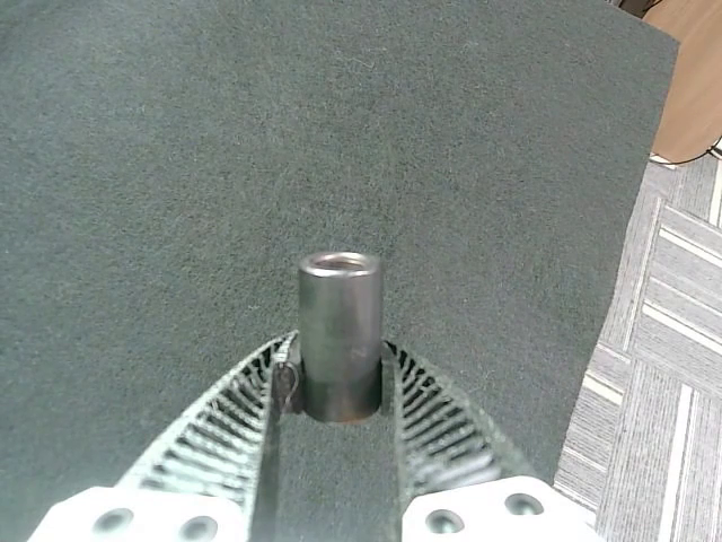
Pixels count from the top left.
What's the minimum gripper opening that fits around the plain dark grey steel sleeve? I need it in cm. Number only.

1.9

What's the overall length of the plain dark grey steel sleeve? I need it in cm. Number only.

4.0

distance from camera to the plain dark grey steel sleeve? I need it in cm. Number only.

11.5

